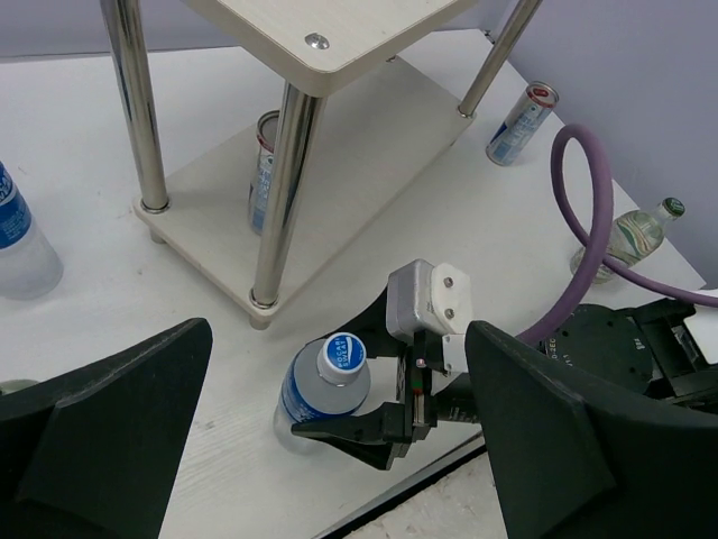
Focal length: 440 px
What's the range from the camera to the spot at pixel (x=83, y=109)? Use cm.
I'd say 58.6 centimeters.

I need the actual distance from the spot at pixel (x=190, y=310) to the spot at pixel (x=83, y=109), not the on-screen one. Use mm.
It's about 336 millimeters.

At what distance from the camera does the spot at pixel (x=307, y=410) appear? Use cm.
The depth is 31.1 centimeters.

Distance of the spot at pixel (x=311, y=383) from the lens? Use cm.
It's about 30.5 centimeters away.

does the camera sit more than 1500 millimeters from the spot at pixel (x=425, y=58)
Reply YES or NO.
NO

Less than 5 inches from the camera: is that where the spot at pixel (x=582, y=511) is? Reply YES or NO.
YES

